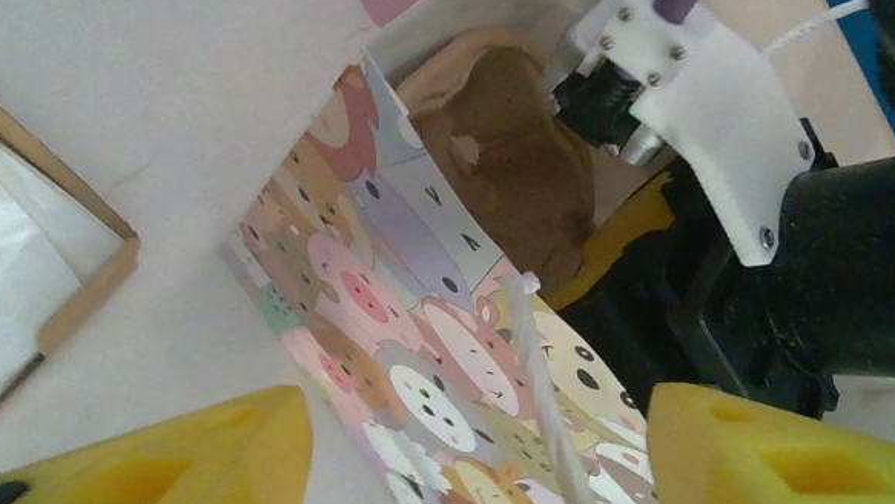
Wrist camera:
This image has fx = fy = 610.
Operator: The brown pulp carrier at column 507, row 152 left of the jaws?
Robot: No
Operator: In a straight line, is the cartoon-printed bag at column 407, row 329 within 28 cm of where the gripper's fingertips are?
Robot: Yes
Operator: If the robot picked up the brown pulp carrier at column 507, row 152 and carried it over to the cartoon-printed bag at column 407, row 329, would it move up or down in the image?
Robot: Down
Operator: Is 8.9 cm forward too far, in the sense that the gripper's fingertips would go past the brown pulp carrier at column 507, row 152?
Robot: No
